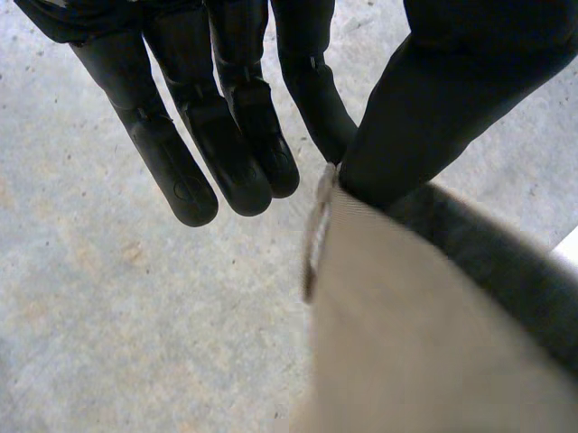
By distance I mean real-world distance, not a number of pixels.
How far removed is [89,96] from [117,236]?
0.747 ft

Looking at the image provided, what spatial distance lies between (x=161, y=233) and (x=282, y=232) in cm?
18.2

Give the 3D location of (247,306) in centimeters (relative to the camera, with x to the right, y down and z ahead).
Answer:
(-6.2, 12.9, 52.7)

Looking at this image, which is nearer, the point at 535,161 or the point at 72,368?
the point at 72,368

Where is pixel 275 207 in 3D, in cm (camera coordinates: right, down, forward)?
(-2.2, -2.0, 57.0)

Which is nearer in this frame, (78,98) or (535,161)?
(78,98)

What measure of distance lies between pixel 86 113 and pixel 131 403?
1.401ft

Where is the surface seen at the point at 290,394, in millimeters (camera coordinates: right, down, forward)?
(1, 255, 513)

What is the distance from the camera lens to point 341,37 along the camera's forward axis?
2.187 feet

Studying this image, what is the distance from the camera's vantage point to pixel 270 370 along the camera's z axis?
514 mm

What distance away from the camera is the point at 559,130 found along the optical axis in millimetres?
731

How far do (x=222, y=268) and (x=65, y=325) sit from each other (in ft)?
0.724

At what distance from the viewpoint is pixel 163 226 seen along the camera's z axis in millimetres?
526

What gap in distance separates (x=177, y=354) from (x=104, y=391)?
101 millimetres

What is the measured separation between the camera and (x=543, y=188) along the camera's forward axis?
69.0 cm

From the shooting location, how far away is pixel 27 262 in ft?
1.570

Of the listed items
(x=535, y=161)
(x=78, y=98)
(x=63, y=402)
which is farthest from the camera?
(x=535, y=161)

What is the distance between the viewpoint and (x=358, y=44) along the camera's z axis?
671 millimetres

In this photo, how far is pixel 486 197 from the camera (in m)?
0.658

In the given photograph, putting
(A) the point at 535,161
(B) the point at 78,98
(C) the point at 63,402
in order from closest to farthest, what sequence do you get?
1. (C) the point at 63,402
2. (B) the point at 78,98
3. (A) the point at 535,161

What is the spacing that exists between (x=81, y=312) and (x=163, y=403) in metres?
0.167

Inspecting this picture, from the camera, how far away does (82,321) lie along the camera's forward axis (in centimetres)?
47.8
